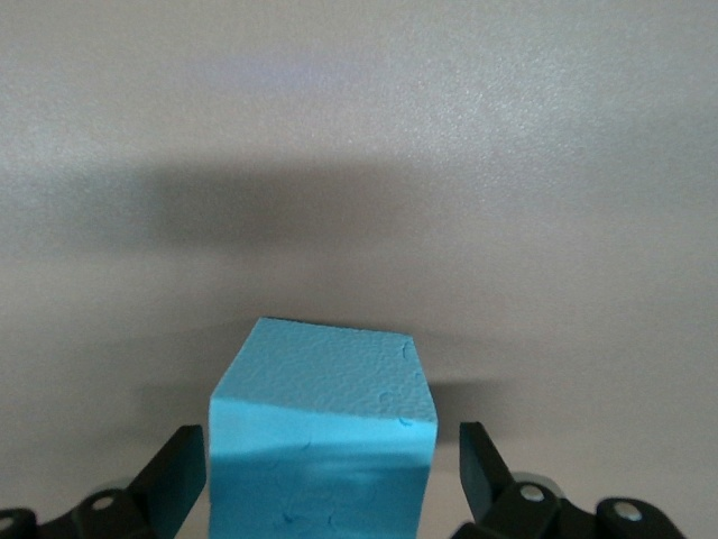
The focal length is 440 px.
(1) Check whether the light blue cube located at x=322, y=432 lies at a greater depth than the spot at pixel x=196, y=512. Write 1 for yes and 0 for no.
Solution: 0
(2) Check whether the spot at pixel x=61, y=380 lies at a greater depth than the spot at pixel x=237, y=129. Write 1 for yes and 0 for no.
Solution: 1
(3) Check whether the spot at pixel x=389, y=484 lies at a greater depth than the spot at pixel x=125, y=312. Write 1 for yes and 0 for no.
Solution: 0
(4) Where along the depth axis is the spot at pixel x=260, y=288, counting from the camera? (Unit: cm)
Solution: About 16.2 cm from the camera.
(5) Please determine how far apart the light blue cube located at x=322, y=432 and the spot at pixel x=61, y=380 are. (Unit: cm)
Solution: Looks like 12.5 cm.
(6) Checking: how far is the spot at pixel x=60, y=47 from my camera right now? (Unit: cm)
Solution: It's roughly 14.1 cm from the lens.
